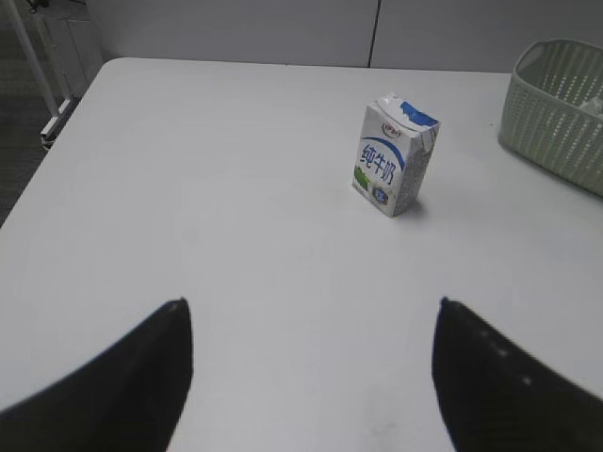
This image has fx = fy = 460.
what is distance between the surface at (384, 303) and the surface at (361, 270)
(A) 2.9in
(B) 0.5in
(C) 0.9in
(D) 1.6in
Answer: D
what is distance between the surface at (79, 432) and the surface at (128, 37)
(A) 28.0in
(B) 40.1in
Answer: A
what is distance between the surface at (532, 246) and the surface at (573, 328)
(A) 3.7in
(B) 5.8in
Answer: A
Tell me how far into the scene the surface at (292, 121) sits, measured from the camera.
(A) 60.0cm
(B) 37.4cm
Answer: A
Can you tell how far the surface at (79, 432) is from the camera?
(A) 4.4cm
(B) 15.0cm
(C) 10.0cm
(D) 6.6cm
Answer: D
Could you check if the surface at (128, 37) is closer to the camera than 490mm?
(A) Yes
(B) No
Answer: B
